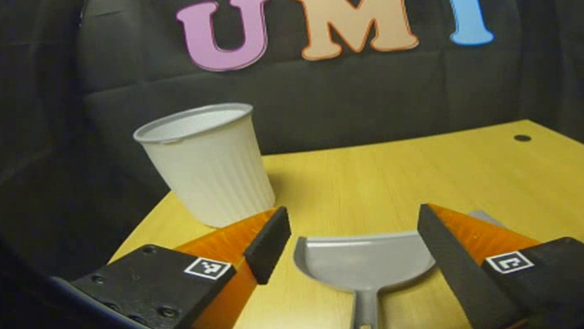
What depth would a depth sensor at the camera report for the spot at pixel column 274, row 256 (centimetres)? Round it. Reply in plain English.
=> In camera coordinates, the spot at pixel column 274, row 256 has a depth of 13 cm.
What depth would a depth sensor at the camera report for the spot at pixel column 515, row 239 (centimetres)? Round it. Reply in plain English.
=> In camera coordinates, the spot at pixel column 515, row 239 has a depth of 8 cm.
What depth would a depth sensor at the camera report for the spot at pixel column 464, row 245 (centimetres)? Round it. Reply in plain English.
=> In camera coordinates, the spot at pixel column 464, row 245 has a depth of 9 cm.
What depth would a depth sensor at the camera report for the spot at pixel column 182, row 286 (centimetres)? Round it. Reply in plain English.
=> In camera coordinates, the spot at pixel column 182, row 286 has a depth of 7 cm.
What depth would a depth sensor at the camera report for the spot at pixel column 476, row 230 (centimetres)? Round it. Reply in plain English.
=> In camera coordinates, the spot at pixel column 476, row 230 has a depth of 10 cm.
What depth would a depth sensor at the camera report for the spot at pixel column 449, row 228 (centimetres)? Round it. Reply in plain English.
=> In camera coordinates, the spot at pixel column 449, row 228 has a depth of 10 cm.
